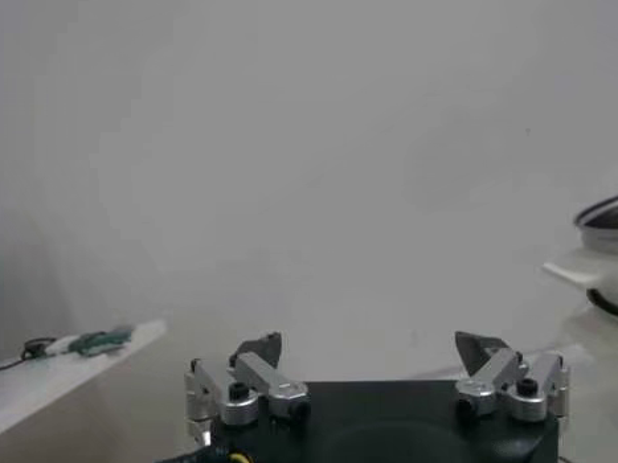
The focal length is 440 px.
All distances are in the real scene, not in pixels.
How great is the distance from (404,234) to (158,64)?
0.462 m

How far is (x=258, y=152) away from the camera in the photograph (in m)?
0.678

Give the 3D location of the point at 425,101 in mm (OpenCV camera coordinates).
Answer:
(171, -190, 626)

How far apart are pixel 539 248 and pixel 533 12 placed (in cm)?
33.5

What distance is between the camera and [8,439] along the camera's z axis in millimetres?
817

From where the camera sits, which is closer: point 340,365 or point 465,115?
point 465,115

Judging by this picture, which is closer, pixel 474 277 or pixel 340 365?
pixel 474 277

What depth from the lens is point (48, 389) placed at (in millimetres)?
422

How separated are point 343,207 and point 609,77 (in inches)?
16.53

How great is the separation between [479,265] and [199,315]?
0.450 meters

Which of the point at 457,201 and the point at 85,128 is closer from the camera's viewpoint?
the point at 457,201

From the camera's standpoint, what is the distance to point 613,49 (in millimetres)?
572

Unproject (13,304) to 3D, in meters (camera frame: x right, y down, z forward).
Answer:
(-0.502, 0.126, 0.781)

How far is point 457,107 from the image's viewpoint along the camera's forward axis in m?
0.619

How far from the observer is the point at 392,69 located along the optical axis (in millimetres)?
631

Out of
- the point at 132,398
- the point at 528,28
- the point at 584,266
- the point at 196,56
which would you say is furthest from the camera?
the point at 132,398

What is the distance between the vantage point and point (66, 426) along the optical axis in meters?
0.791

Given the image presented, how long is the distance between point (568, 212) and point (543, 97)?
6.69 inches

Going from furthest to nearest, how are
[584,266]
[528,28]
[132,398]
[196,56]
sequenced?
[132,398]
[196,56]
[528,28]
[584,266]

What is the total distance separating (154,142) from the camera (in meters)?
0.707

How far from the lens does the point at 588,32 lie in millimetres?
576

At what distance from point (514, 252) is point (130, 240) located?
23.71 inches

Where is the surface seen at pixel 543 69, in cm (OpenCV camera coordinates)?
(33.4, -23.1, 59.2)
